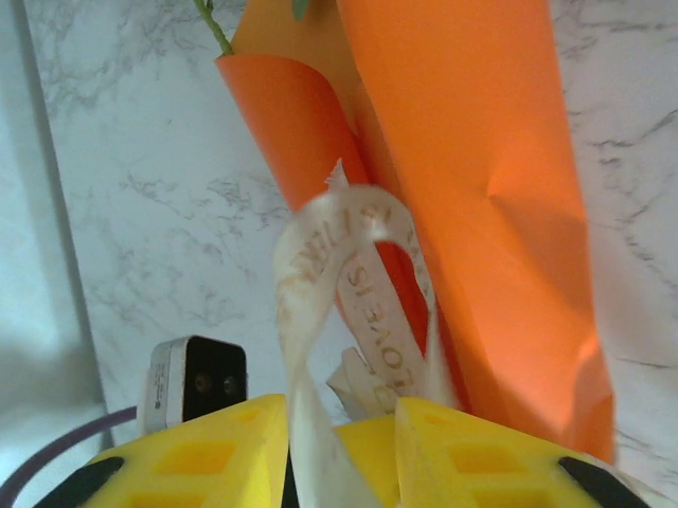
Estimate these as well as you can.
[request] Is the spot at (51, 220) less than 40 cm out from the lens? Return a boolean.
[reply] false
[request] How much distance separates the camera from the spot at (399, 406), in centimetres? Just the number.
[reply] 8.6
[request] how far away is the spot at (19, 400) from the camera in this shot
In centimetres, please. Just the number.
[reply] 53.8
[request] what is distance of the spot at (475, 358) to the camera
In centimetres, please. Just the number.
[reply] 11.4
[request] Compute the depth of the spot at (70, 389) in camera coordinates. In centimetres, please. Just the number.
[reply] 58.5
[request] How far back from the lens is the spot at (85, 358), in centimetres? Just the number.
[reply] 59.6
